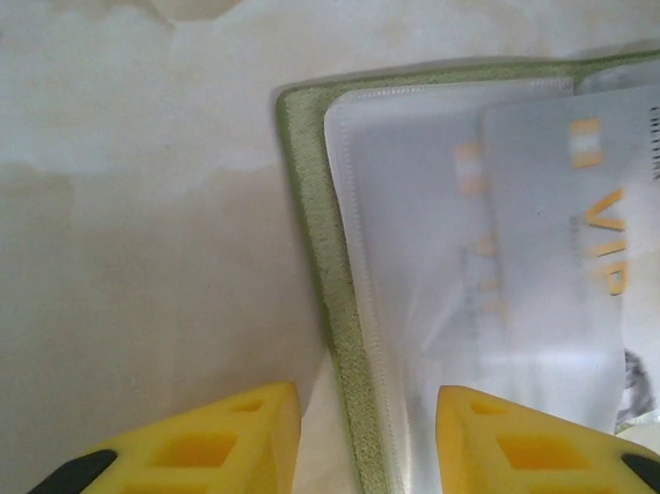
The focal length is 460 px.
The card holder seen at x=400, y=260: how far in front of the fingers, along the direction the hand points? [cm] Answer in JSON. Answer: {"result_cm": 2.0}
